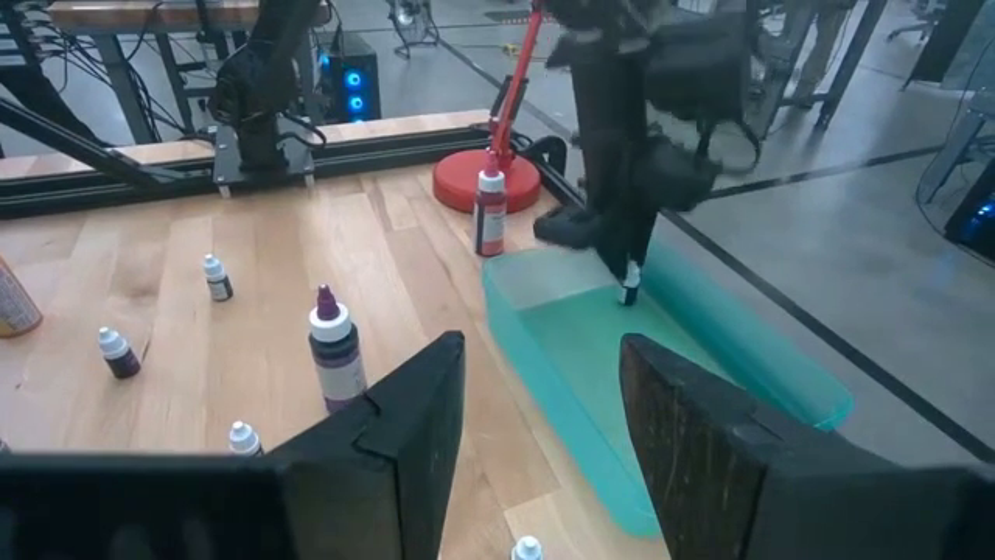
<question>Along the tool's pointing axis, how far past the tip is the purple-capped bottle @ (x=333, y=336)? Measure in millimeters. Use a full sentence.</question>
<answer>Projected onto the approach axis, the distance from the fingertips to the purple-capped bottle @ (x=333, y=336) comes to 219 mm.</answer>
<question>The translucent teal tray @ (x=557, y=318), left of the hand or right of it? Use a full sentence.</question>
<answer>From the hand's current position, the translucent teal tray @ (x=557, y=318) is to the right.</answer>
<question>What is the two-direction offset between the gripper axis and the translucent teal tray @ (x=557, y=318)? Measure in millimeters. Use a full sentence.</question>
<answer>To line the gripper up with the translucent teal tray @ (x=557, y=318) in its own frame, it should move 50 mm to the right and 158 mm down.</answer>
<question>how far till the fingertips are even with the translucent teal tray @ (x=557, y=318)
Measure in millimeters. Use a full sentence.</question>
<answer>Only counting the approach direction, the translucent teal tray @ (x=557, y=318) is forward of the fingertip plane by 362 mm.</answer>
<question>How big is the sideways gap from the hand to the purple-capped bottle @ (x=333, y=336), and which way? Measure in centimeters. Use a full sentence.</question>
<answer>To line the gripper up with the purple-capped bottle @ (x=333, y=336), it needs to move 12 cm to the left.</answer>
